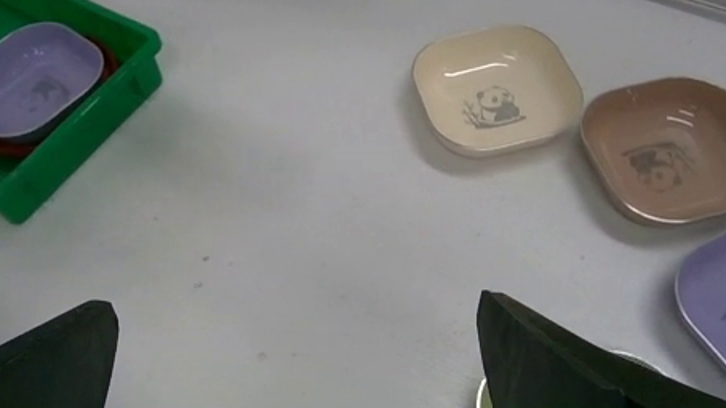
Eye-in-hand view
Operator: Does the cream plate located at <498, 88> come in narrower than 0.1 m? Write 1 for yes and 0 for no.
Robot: 0
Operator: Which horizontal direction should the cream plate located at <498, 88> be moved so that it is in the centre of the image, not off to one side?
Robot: left
